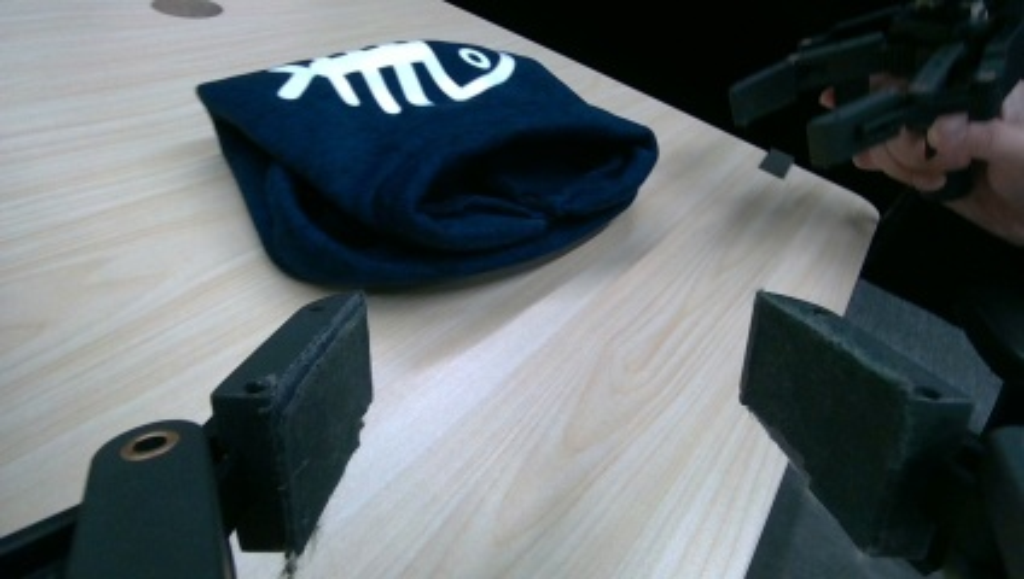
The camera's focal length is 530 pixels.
What's the actual width across the fabric (cm)?
About 18.8 cm.
How far does the fabric lie from the point of view of this shot (cm)?
It's roughly 20.8 cm from the lens.
